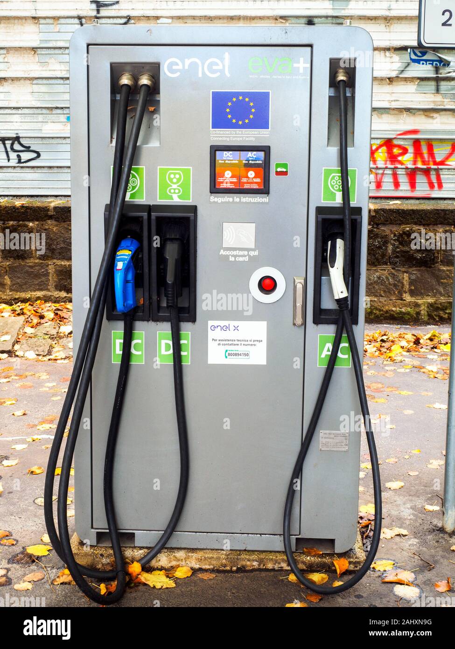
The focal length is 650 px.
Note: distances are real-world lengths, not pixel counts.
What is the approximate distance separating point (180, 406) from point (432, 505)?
63.5 inches

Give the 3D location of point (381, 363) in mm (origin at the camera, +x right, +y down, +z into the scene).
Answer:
(1470, 376, 6191)

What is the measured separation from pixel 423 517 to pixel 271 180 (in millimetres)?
1899

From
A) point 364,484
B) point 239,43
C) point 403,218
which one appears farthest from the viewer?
point 403,218

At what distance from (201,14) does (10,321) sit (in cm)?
418

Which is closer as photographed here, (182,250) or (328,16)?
(182,250)

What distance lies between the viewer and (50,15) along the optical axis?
7.74 meters

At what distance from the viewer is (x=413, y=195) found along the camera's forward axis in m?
7.76

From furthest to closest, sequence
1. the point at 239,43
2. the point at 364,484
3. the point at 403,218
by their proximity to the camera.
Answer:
1. the point at 403,218
2. the point at 364,484
3. the point at 239,43

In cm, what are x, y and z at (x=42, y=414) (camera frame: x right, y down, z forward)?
(-137, 67, 480)

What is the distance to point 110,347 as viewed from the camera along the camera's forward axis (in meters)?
2.68

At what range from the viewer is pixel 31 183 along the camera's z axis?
26.2ft

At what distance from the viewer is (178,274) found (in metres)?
2.54

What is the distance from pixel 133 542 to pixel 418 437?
2.30 meters

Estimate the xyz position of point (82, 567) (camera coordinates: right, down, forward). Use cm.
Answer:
(-59, 99, 263)

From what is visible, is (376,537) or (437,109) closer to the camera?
(376,537)

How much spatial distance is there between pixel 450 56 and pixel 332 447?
6.36 m

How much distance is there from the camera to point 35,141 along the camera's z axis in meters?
7.95

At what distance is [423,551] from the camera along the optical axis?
2.97 m

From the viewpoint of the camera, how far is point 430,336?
22.8 feet

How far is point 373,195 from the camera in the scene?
779 cm
